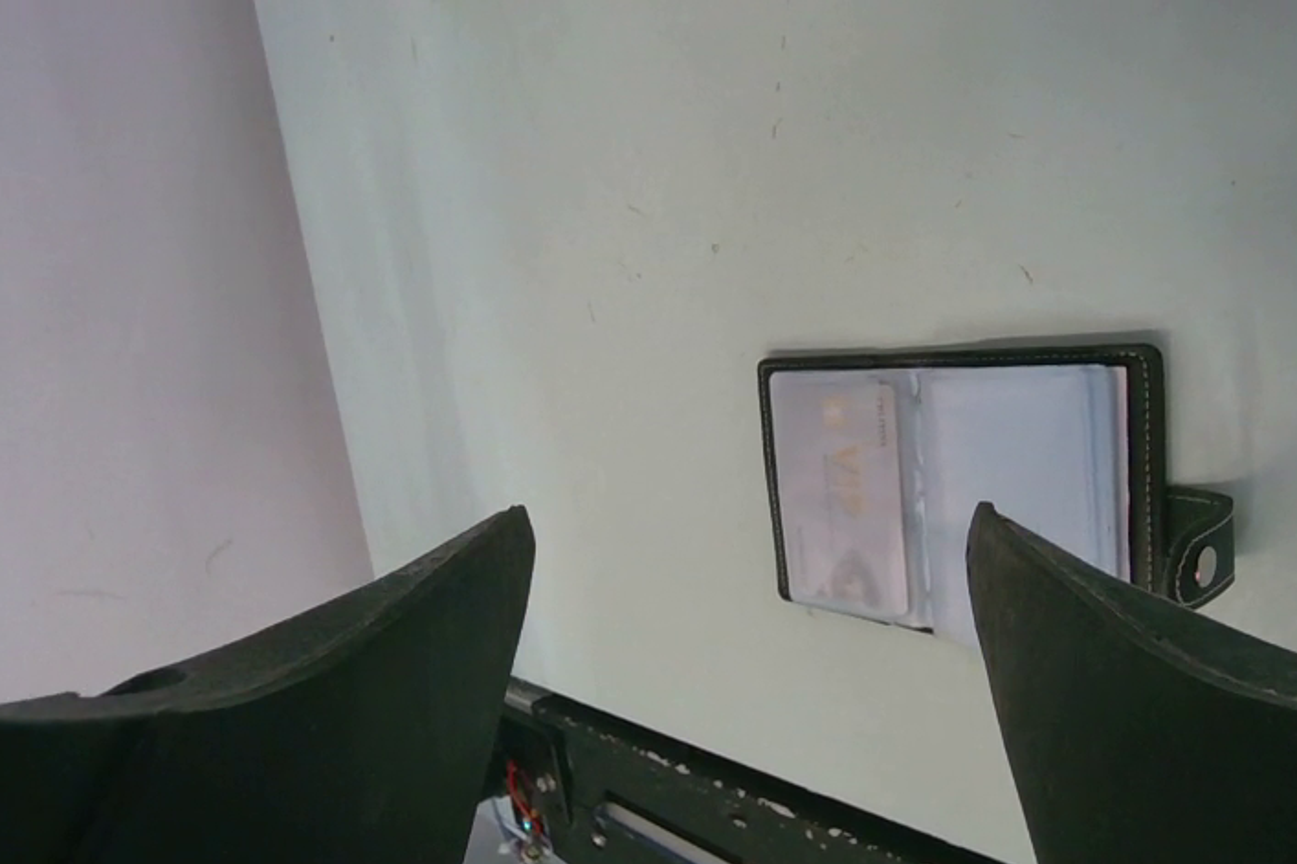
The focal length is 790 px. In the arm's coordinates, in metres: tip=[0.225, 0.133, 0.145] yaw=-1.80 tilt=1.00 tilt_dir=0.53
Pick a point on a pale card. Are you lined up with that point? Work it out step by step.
Pale card: at (848, 488)
Where the gripper would land, going straight down: (1063, 429)
Offset right in the image ~ -0.082 m
Offset up in the image ~ -0.038 m
Image right, in the arm's axes = (cos(yaw), sin(yaw)) = (cos(-1.80), sin(-1.80)) = (-0.227, -0.974)
Image up, in the arm's axes = (-sin(yaw), cos(yaw)) = (0.974, -0.227)
Move = offset right * image right + offset up * image up = -0.082 * (-0.227, -0.974) + (-0.038) * (0.974, -0.227) = (-0.018, 0.088) m
Target = tip + move = (0.225, 0.133) + (-0.018, 0.088) = (0.207, 0.221) m
Length of the move = sqrt((-0.018)**2 + 0.088**2) = 0.090 m
Lined up (within 0.02 m)? 0.090 >= 0.02, so no
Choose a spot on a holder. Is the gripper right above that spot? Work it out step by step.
Holder: at (960, 481)
Where the gripper would land, going straight down: (1063, 429)
Offset right in the image ~ -0.034 m
Offset up in the image ~ -0.023 m
Image right, in the arm's axes = (cos(yaw), sin(yaw)) = (cos(-1.80), sin(-1.80)) = (-0.227, -0.974)
Image up, in the arm's axes = (-sin(yaw), cos(yaw)) = (0.974, -0.227)
Move = offset right * image right + offset up * image up = -0.034 * (-0.227, -0.974) + (-0.023) * (0.974, -0.227) = (-0.015, 0.038) m
Target = tip + move = (0.225, 0.133) + (-0.015, 0.038) = (0.210, 0.171) m
Length of the move = sqrt((-0.015)**2 + 0.038**2) = 0.041 m
Lined up (within 0.02 m)? 0.041 >= 0.02, so no
